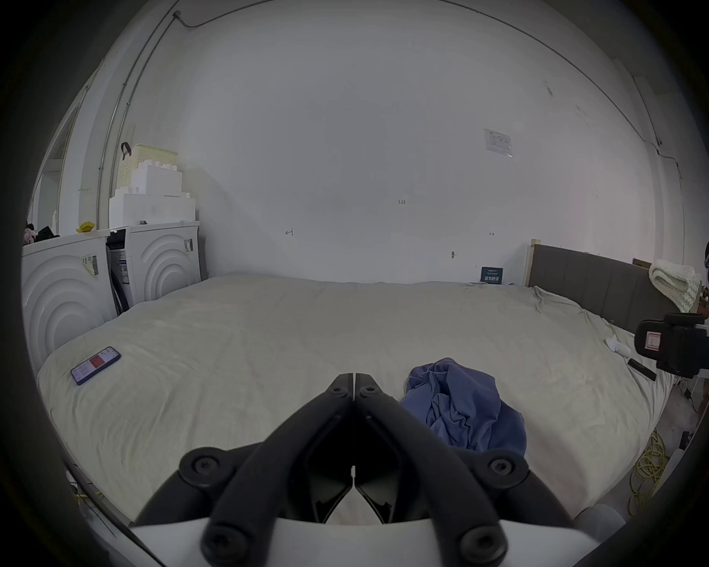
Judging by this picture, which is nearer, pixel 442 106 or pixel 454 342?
pixel 454 342

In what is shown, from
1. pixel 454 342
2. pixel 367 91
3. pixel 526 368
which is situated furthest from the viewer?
pixel 367 91

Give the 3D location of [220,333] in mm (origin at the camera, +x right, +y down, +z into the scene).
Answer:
(-367, 139, 510)

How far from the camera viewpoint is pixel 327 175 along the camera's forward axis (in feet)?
3.698

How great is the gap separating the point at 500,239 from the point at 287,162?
1408mm

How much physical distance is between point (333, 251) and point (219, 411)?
104.2cm

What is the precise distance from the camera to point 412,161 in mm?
1092

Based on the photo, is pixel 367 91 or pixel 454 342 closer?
pixel 454 342

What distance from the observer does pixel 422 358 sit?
0.479 meters

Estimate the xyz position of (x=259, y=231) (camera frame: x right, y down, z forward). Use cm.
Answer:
(-57.7, -31.3, 121.2)

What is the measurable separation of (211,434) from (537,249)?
1684 millimetres

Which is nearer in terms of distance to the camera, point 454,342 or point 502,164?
point 454,342

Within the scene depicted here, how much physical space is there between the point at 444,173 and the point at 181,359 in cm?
144.3

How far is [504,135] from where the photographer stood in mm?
999

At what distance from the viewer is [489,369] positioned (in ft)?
1.374

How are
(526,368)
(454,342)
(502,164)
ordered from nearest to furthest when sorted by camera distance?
(526,368) → (454,342) → (502,164)

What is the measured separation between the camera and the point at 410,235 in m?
1.199

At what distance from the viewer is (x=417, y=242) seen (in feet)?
3.963

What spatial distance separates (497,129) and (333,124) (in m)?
1.090

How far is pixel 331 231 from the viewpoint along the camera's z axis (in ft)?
3.957

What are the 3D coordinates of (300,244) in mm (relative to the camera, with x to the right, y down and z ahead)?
(-318, -226, 1228)

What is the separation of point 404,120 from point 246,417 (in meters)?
1.476

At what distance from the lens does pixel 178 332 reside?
18.66 inches
